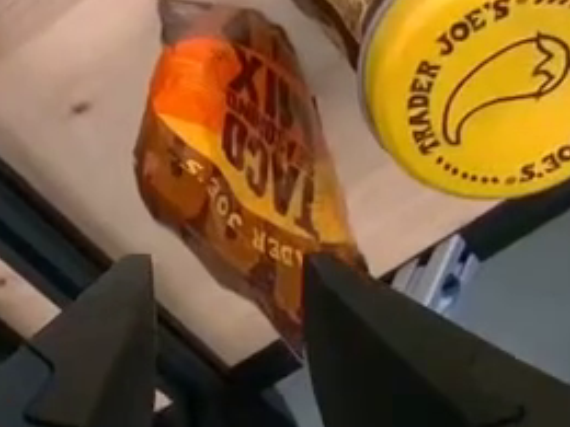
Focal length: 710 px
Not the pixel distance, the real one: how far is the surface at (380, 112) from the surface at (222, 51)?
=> Best guess: 6.1 centimeters.
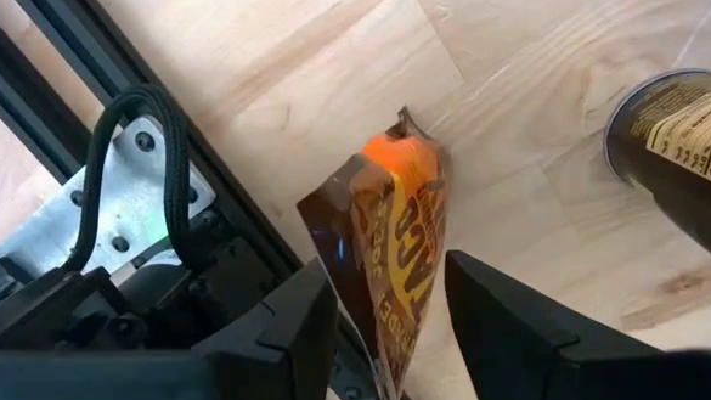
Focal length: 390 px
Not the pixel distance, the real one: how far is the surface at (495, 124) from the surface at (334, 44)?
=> Best guess: 7.7 centimeters.
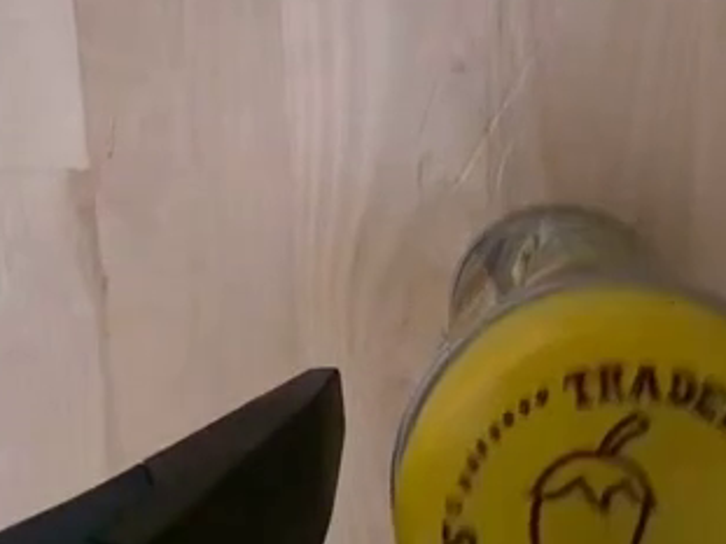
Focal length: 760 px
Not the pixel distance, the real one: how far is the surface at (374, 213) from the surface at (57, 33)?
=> Best guess: 8.2 centimeters.
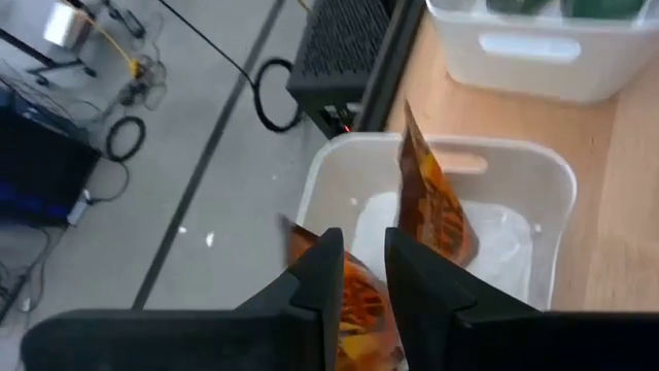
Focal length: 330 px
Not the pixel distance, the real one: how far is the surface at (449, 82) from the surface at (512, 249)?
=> Best guess: 14.5 centimeters.
